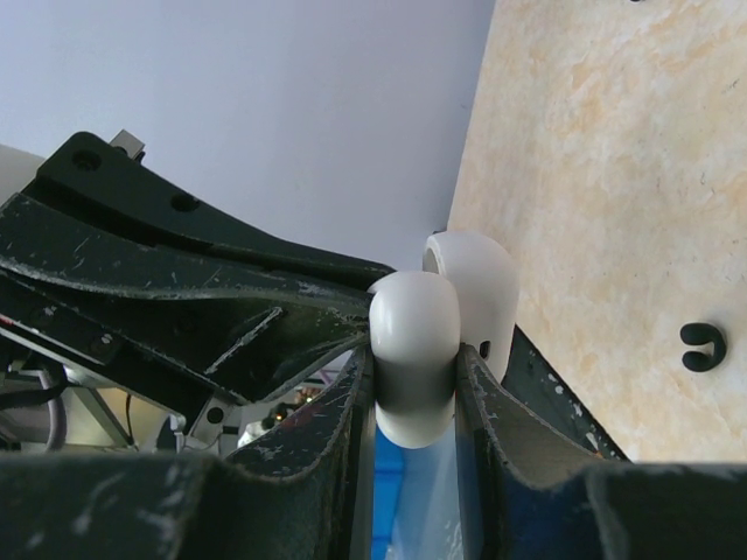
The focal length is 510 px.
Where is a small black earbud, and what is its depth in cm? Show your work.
Pixel: (700, 335)
Edge pixels: (703, 323), (703, 371)
Span in pixels = 371 - 323 = 48 px
Actual span: about 2.5 cm
Distance = focal length * actual span / span in pixels = 510 * 2.5 / 48 = 26.6 cm
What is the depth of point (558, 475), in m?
0.067
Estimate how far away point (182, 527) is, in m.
0.033
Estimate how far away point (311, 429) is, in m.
0.086
